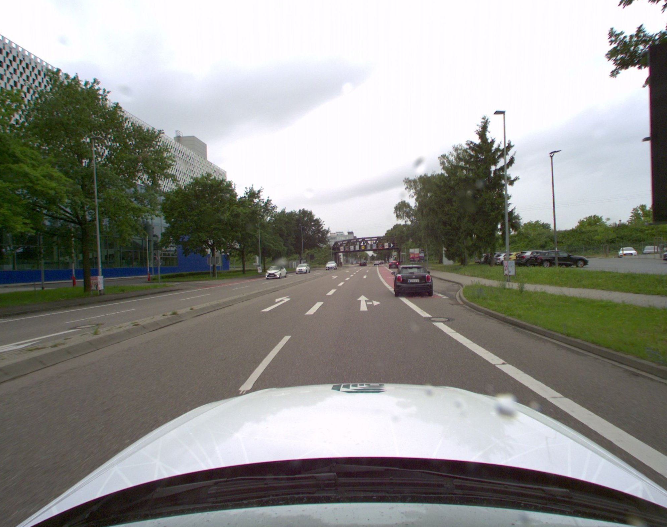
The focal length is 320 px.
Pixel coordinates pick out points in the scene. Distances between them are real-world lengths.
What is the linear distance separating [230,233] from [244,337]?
36512 mm

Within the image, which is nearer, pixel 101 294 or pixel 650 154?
pixel 650 154

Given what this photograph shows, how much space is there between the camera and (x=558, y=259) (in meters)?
22.1

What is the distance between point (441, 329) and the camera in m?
7.08

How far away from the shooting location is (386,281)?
2415 cm

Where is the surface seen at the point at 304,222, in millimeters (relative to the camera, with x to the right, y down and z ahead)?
(-6656, -9819, 79427)

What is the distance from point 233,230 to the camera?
48.7 metres

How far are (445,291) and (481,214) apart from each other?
1407 centimetres

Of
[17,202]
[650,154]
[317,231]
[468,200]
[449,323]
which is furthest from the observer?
[317,231]

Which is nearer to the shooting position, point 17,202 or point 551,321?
point 551,321

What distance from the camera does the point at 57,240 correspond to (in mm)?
25533

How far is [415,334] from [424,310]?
11.1ft

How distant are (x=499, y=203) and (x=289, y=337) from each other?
24.7 meters

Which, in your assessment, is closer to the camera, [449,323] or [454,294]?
[449,323]

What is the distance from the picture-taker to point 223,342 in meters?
6.45

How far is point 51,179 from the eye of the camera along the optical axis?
1875cm

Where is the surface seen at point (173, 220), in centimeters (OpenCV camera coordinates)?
(-2024, -548, 4255)

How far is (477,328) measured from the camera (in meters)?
7.04

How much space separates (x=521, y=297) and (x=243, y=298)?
35.4 feet

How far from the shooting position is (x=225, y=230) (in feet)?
137

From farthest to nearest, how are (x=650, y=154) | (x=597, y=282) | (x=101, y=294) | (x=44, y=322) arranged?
(x=101, y=294), (x=597, y=282), (x=44, y=322), (x=650, y=154)

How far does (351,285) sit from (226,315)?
39.9 feet

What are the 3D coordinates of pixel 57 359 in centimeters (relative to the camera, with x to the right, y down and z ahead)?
(-441, 152, 549)
